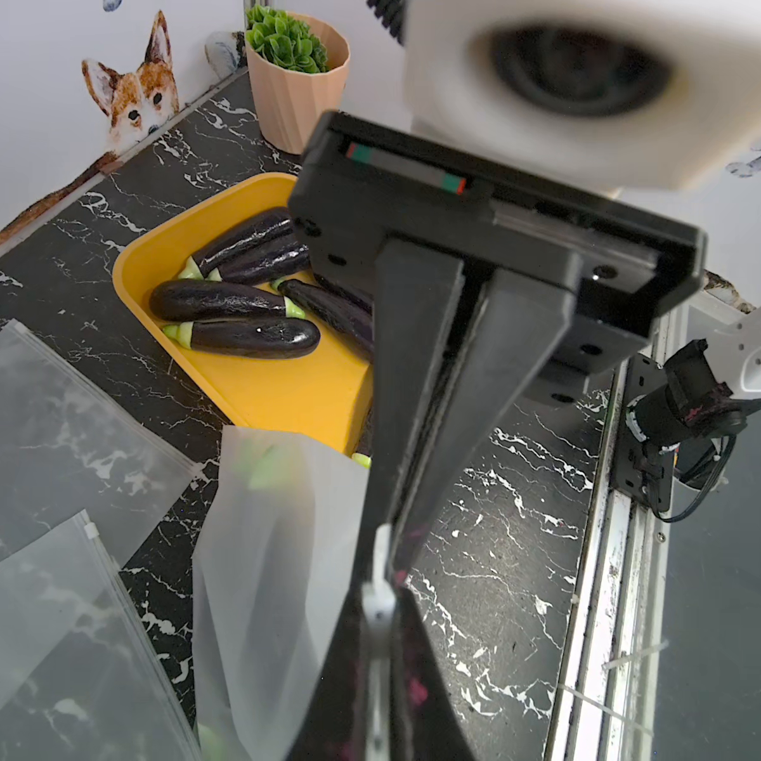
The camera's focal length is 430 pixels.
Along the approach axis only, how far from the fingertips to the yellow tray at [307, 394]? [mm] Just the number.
336
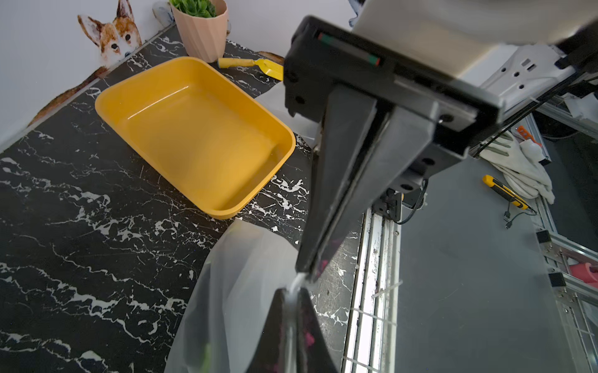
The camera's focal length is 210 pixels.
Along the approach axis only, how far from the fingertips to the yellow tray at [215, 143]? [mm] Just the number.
403
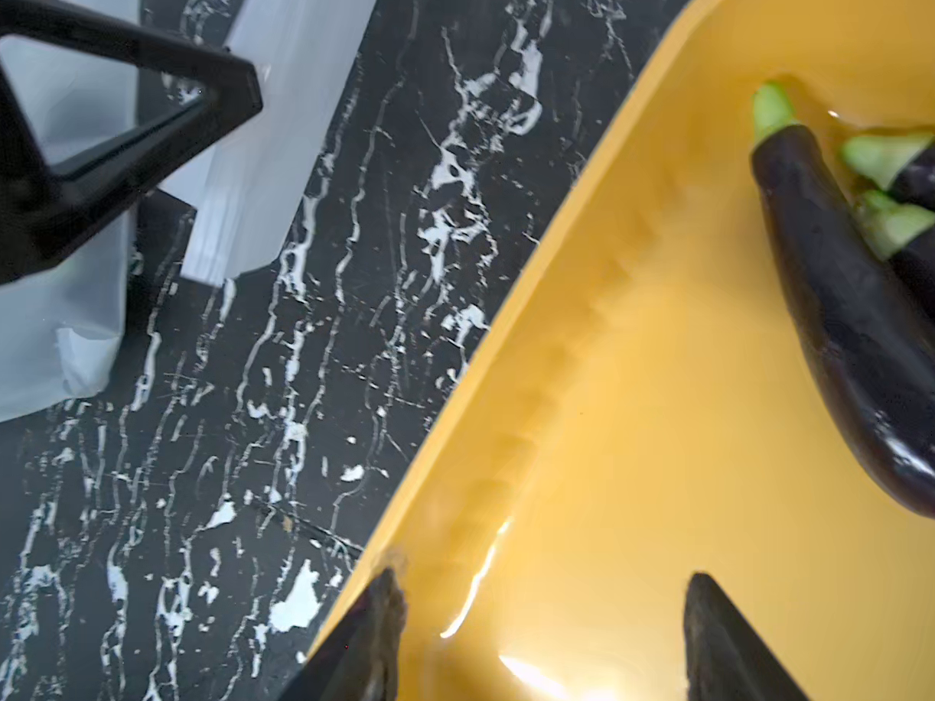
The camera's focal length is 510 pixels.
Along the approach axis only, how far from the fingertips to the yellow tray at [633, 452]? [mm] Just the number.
118
